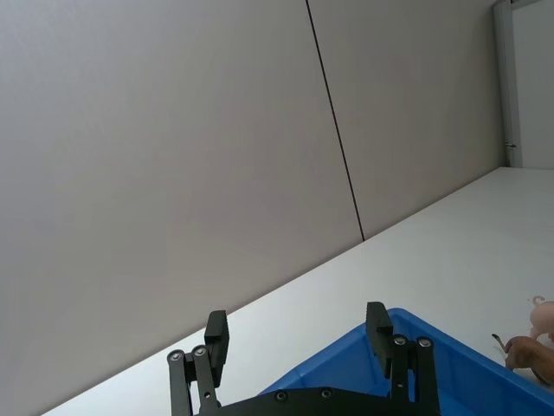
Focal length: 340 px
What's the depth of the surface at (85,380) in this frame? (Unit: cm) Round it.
Looks like 46 cm.
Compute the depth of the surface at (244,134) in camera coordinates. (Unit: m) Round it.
Approximately 0.51 m.
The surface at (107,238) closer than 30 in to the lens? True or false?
True
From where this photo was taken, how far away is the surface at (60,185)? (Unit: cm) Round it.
Somewhere near 41 cm.
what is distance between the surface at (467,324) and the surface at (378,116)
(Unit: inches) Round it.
I'd say 15 in.
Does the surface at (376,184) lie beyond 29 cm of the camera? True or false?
True
